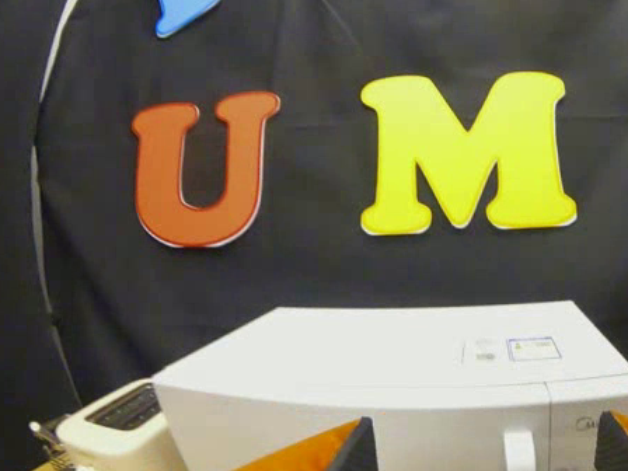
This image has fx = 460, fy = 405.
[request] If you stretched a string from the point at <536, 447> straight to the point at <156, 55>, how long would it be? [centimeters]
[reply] 93.6
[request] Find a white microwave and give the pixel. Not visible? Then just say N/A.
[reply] <428, 421>
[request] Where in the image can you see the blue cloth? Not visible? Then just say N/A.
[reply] N/A
